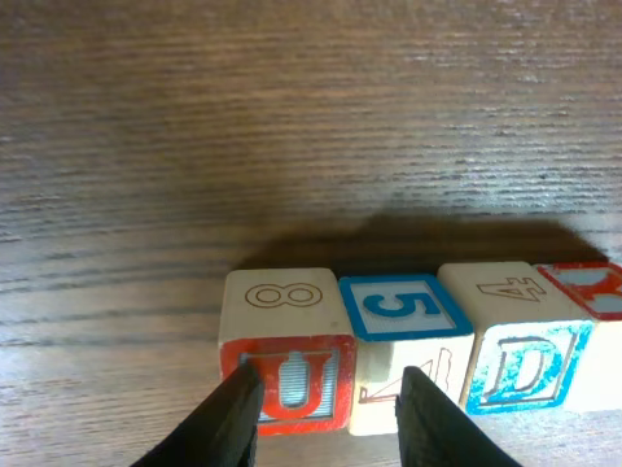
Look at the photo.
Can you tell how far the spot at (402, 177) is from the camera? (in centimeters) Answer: 11.2 centimeters
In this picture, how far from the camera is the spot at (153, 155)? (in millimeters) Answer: 103 millimeters
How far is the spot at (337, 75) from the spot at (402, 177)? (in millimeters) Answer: 31 millimeters
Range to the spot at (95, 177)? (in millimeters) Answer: 103 millimeters
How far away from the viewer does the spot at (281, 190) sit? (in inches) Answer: 4.3 inches
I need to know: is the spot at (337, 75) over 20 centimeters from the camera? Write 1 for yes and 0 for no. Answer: 0
